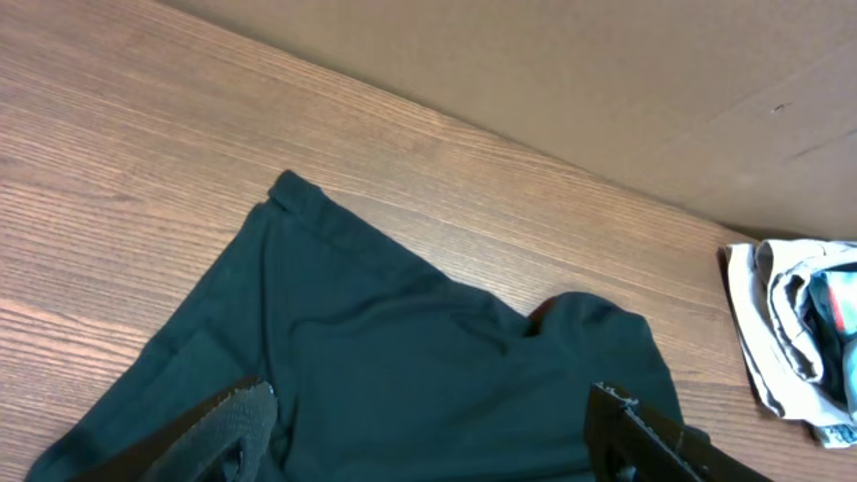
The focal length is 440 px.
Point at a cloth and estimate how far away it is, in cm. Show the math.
Position in the image: (771, 269)
Edges: (791, 241), (791, 418)
Size in the image = 418 - 241 = 177 px
Actual size: about 24.2 cm
Distance from the camera = focal length * actual size / size in the image = 440 * 24.2 / 177 = 60.2 cm
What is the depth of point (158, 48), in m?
0.500
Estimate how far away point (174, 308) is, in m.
0.399
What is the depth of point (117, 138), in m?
0.444
